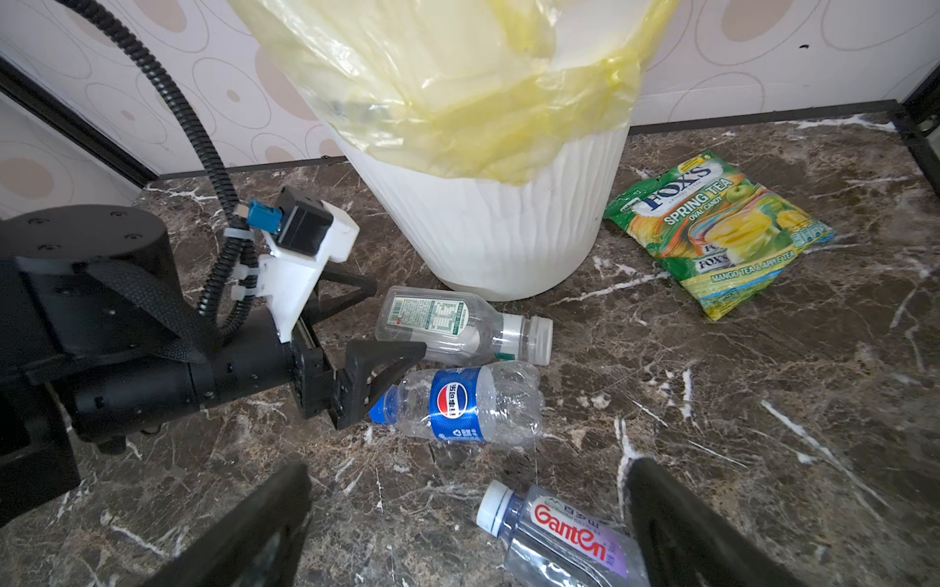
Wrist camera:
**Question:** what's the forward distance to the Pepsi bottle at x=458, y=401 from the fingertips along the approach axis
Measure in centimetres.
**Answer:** Roughly 13.4 centimetres.

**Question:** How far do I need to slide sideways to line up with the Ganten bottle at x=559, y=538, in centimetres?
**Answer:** It's 6.1 centimetres to the right.

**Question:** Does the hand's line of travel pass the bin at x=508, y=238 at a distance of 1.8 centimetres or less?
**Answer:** no

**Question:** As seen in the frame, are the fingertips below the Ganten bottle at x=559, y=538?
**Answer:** No.

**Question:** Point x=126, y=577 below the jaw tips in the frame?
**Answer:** Yes.

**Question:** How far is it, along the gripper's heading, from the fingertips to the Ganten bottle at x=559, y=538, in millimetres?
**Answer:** Something like 61 millimetres.

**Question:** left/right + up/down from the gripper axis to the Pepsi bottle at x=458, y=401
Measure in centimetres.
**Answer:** The gripper should go 0.6 centimetres to the left and 10.4 centimetres down.

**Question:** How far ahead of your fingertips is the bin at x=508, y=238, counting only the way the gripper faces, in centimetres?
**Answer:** Estimated 17.5 centimetres.

